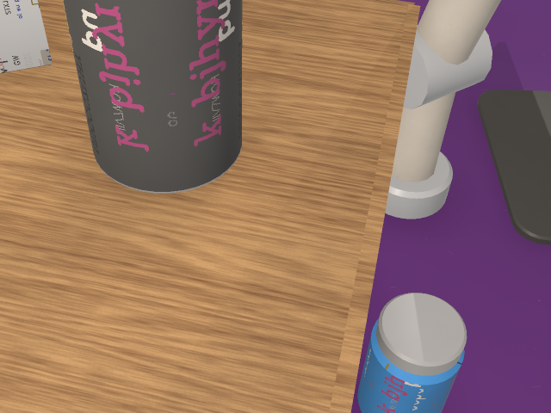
Between the surface at 11,224 and the surface at 408,28, how much farther out is the latter (inches)? Just the number.
Answer:
4.3
Quick check: how far is the surface at 522,134 from the jar @ 412,356 (inches)? Just the number.
Answer:
14.8
Measure the surface at 11,224 to the surface at 449,120, straight line. (Unit: inches) Just the number.
Answer:
22.3
